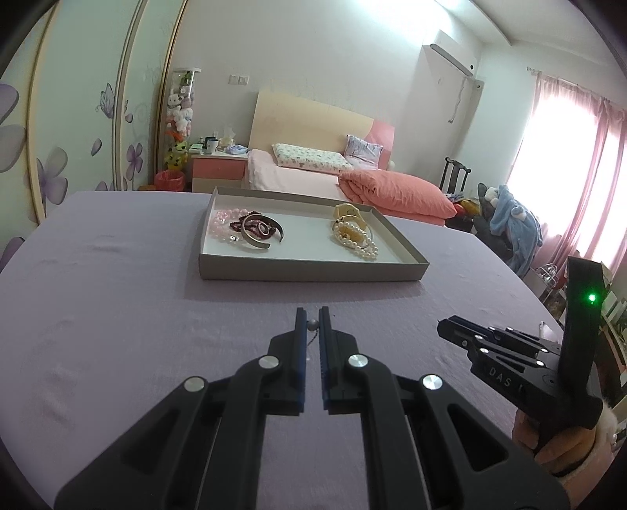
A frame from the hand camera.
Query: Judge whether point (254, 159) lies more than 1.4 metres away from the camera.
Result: Yes.
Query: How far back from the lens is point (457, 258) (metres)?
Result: Around 0.49 metres.
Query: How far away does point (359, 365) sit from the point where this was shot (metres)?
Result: Around 0.07 metres.
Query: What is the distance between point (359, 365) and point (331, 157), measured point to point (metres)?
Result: Around 2.12 metres.
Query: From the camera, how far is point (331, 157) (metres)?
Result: Around 1.99 metres.
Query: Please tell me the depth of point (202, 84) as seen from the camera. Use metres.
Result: Around 1.54 metres.
